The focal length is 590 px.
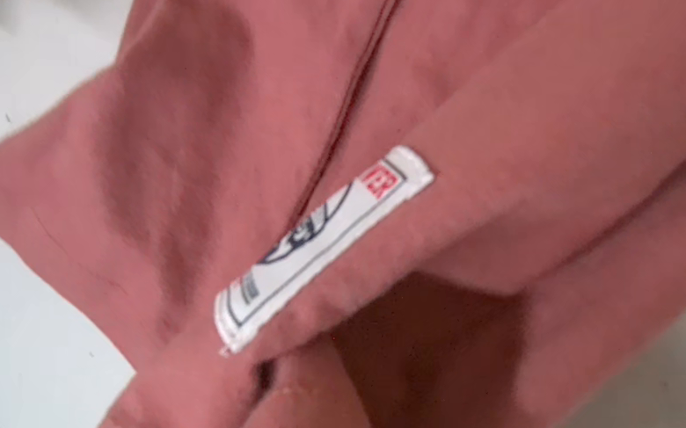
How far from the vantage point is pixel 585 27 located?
109 mm

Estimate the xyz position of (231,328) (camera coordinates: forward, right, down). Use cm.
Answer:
(12.1, -2.3, 2.3)

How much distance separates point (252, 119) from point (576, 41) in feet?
0.293

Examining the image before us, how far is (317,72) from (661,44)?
3.25 inches

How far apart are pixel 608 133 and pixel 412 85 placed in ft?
0.173

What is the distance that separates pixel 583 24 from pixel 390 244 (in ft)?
0.166

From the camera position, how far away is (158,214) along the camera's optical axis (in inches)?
7.04

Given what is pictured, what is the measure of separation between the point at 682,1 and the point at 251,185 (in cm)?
10.8

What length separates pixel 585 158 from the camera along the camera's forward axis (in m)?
0.107

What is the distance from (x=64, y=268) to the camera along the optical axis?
20.0 centimetres

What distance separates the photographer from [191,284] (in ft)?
0.586

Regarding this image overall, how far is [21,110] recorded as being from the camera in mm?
248

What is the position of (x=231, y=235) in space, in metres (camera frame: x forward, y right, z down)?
(0.171, -0.031, 0.007)

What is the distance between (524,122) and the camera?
10.9cm

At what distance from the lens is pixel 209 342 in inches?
4.90

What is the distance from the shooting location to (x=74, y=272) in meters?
0.198

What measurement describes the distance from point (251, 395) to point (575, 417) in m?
0.074

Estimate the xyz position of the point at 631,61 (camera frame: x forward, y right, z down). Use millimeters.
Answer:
(104, 50, -24)

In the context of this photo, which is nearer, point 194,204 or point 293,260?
point 293,260
